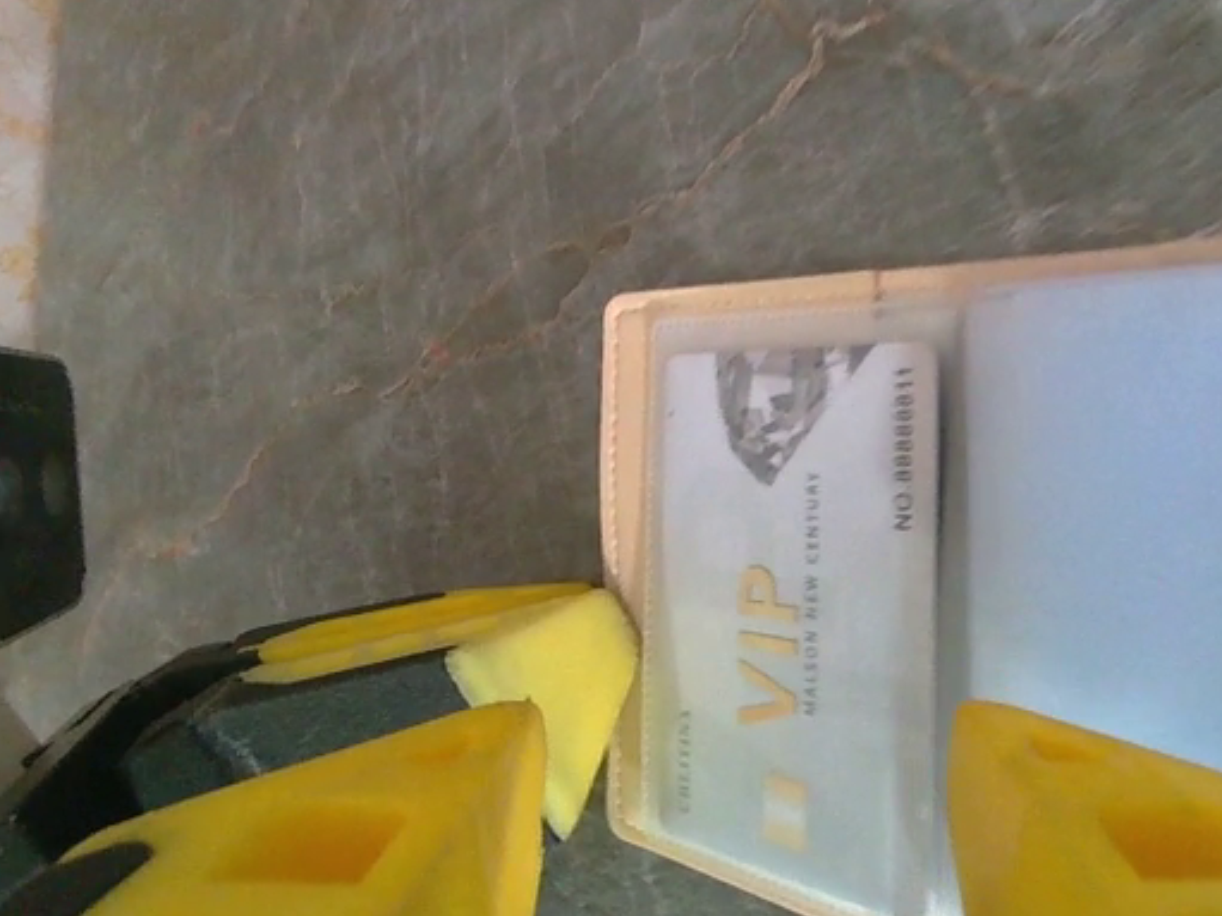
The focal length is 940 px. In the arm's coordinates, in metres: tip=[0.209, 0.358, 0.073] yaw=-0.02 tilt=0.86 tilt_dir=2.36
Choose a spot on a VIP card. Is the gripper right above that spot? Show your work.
VIP card: at (799, 596)
Going straight down, the gripper lands at: (980, 671)
Error right in the picture ≈ -0.030 m
Error up in the picture ≈ 0.008 m
Picture right, in the arm's axes = (cos(yaw), sin(yaw)) = (cos(-0.02), sin(-0.02)) = (1.000, -0.020)
Picture up, in the arm's axes = (-sin(yaw), cos(yaw)) = (0.020, 1.000)
Move = error right × picture right + error up × picture up = -0.030 × (1.000, -0.020) + 0.008 × (0.020, 1.000) = (-0.030, 0.009) m
Goal = tip + move = (0.209, 0.358) + (-0.030, 0.009) = (0.179, 0.367) m
Length of the move = √((-0.030)² + 0.009²) = 0.031 m
Lined up (within 0.02 m)? 0.031 ≥ 0.02, so no
